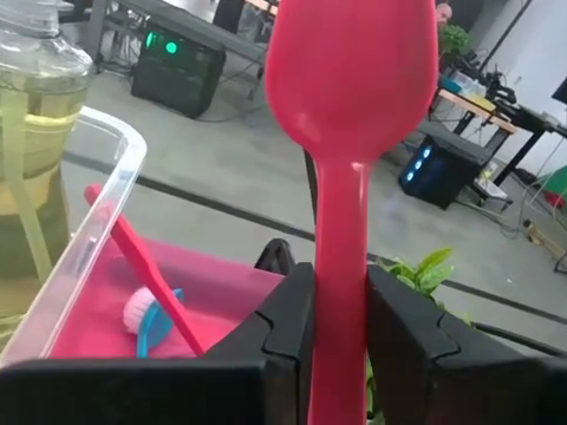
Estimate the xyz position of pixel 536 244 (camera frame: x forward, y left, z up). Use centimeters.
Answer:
(368.4, -252.3, -32.3)

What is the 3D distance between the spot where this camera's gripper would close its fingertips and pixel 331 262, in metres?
0.015

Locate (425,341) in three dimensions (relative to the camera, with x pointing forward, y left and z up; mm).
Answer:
(63, -24, -22)

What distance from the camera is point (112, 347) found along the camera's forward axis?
326 millimetres

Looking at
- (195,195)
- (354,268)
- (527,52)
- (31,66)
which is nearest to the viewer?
(354,268)

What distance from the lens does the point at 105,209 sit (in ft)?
0.712

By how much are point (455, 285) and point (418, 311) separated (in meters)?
2.680

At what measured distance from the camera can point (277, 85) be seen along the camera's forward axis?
104mm

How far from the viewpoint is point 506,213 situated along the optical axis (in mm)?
3983

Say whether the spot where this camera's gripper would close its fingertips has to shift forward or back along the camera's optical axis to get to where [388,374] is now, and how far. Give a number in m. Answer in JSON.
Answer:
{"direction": "back", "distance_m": 0.028}

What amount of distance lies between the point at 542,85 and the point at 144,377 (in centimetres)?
522.8

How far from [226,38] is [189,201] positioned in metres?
1.335

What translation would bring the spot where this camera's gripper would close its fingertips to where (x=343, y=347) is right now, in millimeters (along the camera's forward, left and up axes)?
(-18, 1, -13)

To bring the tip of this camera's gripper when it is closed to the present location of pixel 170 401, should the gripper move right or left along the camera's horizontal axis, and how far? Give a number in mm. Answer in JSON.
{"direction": "left", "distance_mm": 26}

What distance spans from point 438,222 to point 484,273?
550 mm

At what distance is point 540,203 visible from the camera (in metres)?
4.712

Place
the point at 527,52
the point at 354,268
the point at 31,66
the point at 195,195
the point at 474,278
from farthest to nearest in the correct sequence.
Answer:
1. the point at 527,52
2. the point at 474,278
3. the point at 195,195
4. the point at 31,66
5. the point at 354,268

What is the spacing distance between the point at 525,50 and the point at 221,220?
13.258 feet

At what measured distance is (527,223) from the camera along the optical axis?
3991 millimetres

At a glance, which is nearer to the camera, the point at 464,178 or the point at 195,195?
the point at 195,195

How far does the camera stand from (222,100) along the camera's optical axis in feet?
10.557

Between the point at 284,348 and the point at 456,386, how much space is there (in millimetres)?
26

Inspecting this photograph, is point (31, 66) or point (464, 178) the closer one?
point (31, 66)

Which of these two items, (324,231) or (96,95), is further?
(96,95)

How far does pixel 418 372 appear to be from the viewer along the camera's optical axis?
0.064 m

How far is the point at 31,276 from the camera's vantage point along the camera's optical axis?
234mm

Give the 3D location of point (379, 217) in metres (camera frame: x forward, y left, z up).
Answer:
(2.754, -0.699, -0.038)
